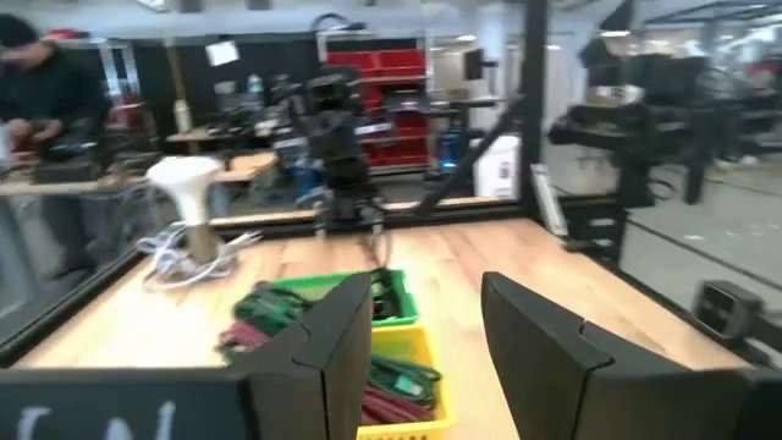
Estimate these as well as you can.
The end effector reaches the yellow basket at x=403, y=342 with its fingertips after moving 0 centimeters left, 16 centimeters down and 19 centimeters forward.
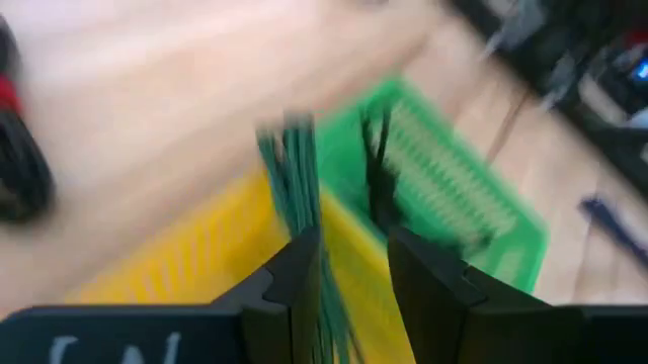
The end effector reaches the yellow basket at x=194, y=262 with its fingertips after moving 7 centimeters left, 3 centimeters down and 3 centimeters forward.
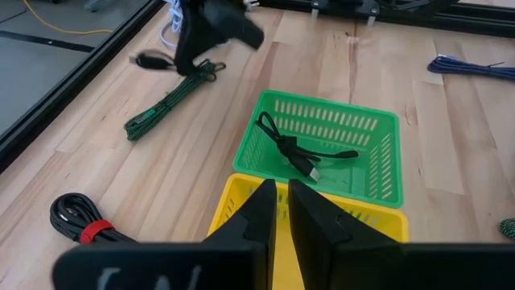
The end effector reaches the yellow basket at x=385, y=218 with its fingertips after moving 10 centimeters right, 8 centimeters down and 9 centimeters forward.
